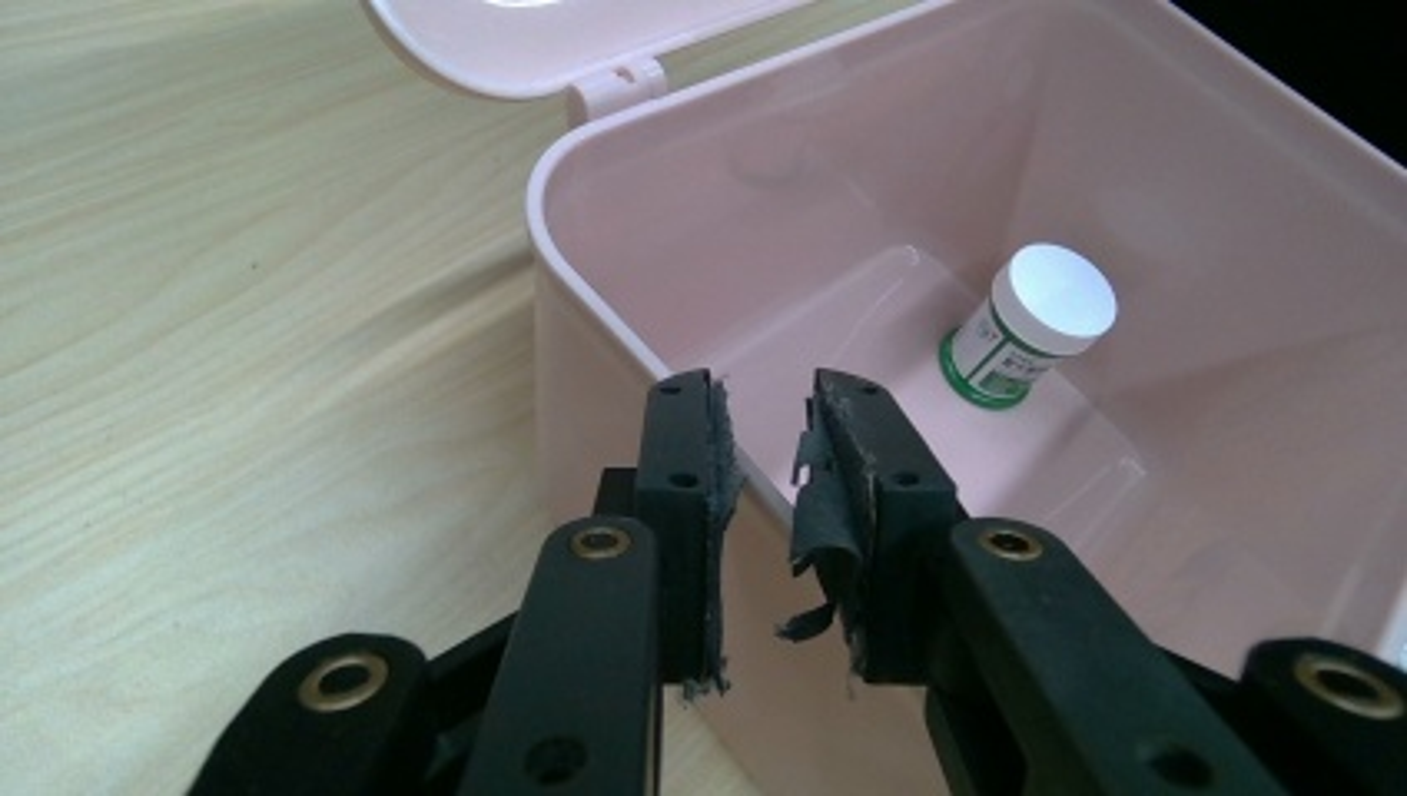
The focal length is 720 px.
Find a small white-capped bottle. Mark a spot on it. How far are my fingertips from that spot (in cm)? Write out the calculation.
Where the fingertips would meet: at (764, 445), depth ~ 11.4 cm
Small white-capped bottle: at (1046, 310), depth ~ 24.2 cm
Forward = object depth - fingertip depth = 24.2 - 11.4 = 12.8 cm
Right of the fingertips ~ 10.6 cm
Down from the fingertips ~ -3.7 cm
Distance = sqrt(forward**2 + right**2 + down**2) = sqrt(12.8**2 + 10.6**2 + (-3.7)**2) = 17.0 cm
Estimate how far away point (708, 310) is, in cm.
24.3
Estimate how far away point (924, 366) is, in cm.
29.2
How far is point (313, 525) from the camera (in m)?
0.21
